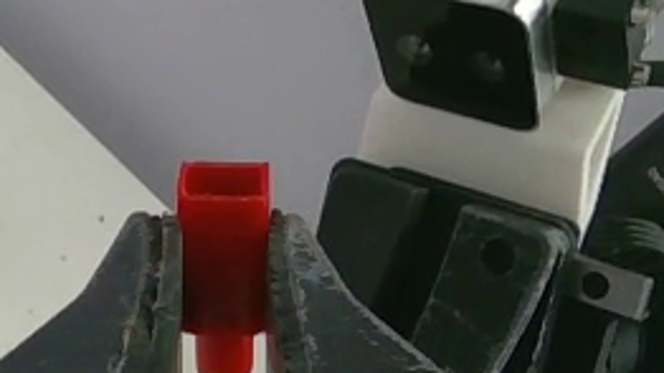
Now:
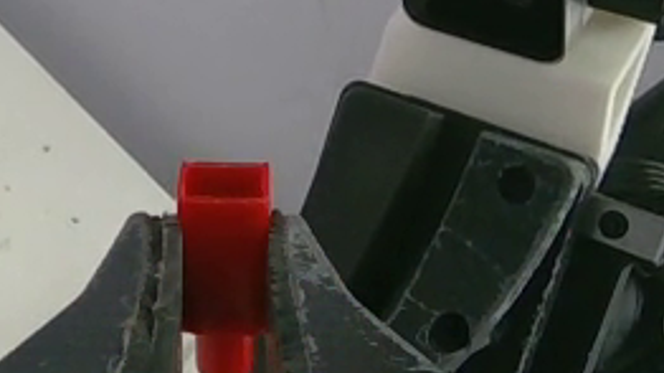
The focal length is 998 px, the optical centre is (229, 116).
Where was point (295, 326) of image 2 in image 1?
on the gripper
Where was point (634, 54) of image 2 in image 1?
[606, 118]
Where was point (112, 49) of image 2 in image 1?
[165, 121]
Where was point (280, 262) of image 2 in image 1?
on the gripper
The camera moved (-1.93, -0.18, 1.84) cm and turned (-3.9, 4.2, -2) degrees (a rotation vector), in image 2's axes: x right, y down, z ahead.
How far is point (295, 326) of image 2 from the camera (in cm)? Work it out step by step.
Same point in image 1: it moves with the camera, so can't triangulate
Estimated depth ≈ 10.1 cm
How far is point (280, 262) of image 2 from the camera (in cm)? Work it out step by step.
Same point in image 1: it moves with the camera, so can't triangulate
Estimated depth ≈ 12.2 cm
